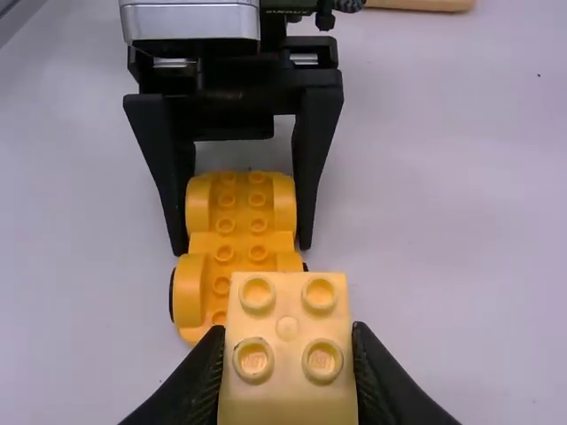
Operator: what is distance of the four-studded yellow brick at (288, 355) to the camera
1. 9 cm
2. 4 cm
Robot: 1.
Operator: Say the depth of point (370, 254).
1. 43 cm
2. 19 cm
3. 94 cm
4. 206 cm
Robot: 2.
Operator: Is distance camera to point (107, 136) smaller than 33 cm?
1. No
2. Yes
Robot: 2.
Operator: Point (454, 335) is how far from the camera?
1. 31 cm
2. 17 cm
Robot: 2.
